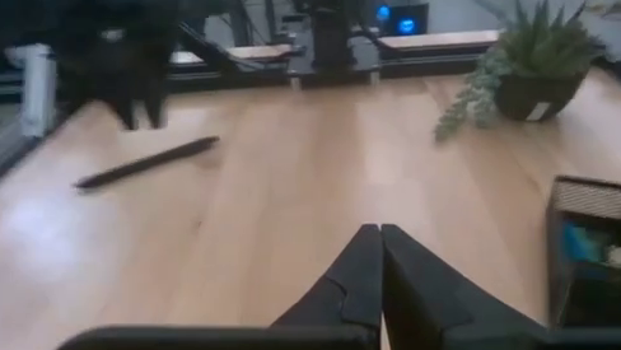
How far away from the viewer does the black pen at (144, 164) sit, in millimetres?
433
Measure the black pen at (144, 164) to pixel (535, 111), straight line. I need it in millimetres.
405
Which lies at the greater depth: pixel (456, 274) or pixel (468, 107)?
pixel (468, 107)
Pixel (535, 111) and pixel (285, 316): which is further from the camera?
pixel (535, 111)
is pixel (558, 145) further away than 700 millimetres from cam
Nope.
